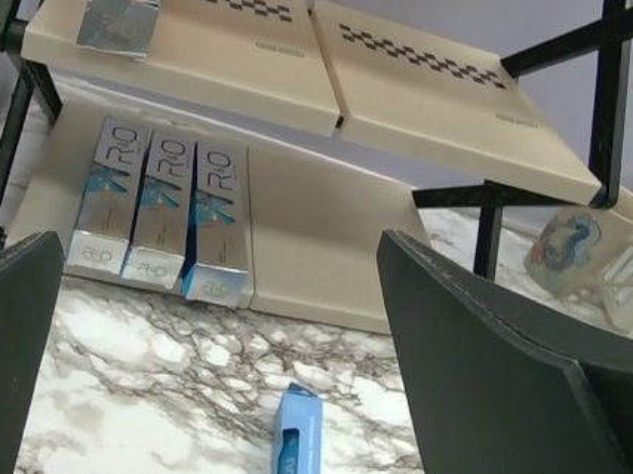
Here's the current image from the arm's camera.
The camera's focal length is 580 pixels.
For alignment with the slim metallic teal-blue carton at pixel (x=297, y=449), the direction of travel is right.
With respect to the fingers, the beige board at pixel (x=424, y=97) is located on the right.
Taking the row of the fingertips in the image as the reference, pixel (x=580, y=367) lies below it.
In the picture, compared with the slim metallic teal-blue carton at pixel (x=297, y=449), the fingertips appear higher.
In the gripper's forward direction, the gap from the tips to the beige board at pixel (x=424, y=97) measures 30cm.
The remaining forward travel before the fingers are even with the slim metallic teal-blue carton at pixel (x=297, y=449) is 3cm.
